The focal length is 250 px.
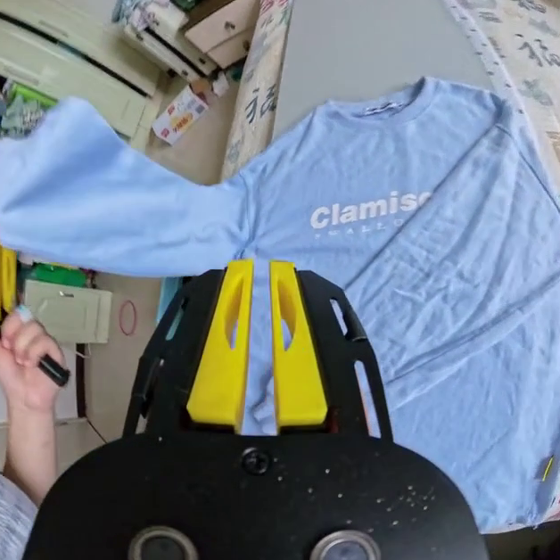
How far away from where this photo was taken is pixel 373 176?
39.4 cm

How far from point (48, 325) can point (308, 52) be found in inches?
90.07

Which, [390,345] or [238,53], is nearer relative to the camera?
[390,345]

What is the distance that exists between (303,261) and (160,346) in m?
0.369

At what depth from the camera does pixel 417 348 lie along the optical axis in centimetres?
32.5

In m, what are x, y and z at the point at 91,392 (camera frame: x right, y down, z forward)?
(-1.955, 1.214, 2.012)

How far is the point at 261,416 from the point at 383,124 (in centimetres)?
58.3

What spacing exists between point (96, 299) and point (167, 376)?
88.96 inches

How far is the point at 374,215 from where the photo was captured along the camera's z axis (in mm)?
385

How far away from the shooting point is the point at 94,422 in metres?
1.957

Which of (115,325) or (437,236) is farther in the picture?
(115,325)

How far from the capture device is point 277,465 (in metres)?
0.045

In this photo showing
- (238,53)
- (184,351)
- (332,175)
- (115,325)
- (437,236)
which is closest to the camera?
(184,351)

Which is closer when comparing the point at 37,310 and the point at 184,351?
the point at 184,351

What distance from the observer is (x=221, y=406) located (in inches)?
2.42

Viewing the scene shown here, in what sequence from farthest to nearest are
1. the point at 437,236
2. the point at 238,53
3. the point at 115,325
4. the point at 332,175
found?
the point at 115,325
the point at 238,53
the point at 332,175
the point at 437,236

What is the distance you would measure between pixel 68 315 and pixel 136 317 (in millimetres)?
632

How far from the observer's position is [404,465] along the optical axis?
0.045 meters

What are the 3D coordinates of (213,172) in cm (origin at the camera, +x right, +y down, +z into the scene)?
(-40.2, -65.7, 140.7)

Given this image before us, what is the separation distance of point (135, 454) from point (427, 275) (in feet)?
1.264

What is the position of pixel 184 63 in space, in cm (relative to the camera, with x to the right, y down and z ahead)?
(-68.7, -161.1, 134.7)

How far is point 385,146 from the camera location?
15.24 inches

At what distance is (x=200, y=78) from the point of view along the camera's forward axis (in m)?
1.456
